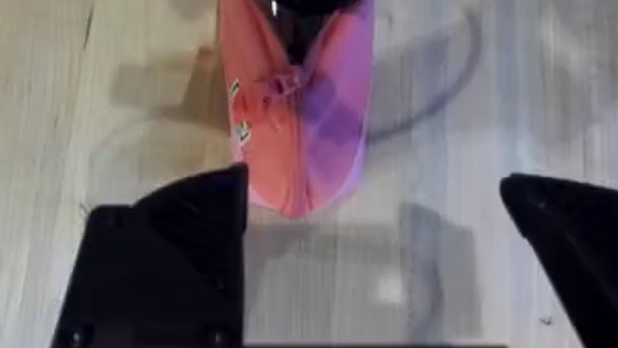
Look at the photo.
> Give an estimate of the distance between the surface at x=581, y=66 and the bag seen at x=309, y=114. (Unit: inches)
8.7
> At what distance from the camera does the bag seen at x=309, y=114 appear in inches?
11.3
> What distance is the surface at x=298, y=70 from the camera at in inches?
11.3
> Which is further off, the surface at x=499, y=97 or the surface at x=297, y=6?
surface at x=499, y=97
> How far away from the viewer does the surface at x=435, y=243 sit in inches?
14.6
